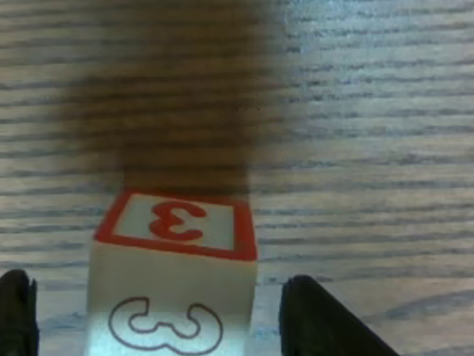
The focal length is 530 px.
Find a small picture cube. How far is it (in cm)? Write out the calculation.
Location: (174, 242)
Edges: (88, 294), (252, 302)
Apparent span = √((252 - 88)² + (302 - 294)²) = 164 px
True span ≈ 2.8 cm
Depth = focal length × true span / apparent span = 530 × 2.8 / 164 = 9.0 cm
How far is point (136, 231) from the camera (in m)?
0.10
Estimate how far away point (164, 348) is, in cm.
9.2
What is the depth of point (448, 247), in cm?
11.7
